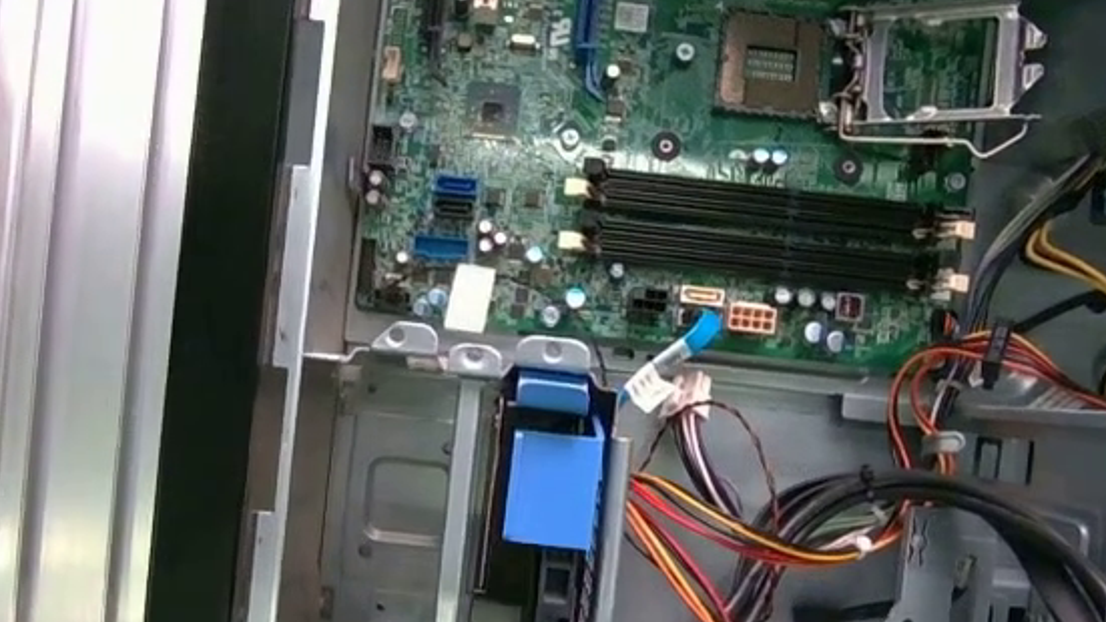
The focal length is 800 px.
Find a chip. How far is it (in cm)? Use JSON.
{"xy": [771, 61], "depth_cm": 31.8}
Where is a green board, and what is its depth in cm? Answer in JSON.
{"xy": [663, 3], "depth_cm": 31.8}
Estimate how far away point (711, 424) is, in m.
0.331
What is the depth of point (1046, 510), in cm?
25.3
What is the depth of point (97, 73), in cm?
34.1
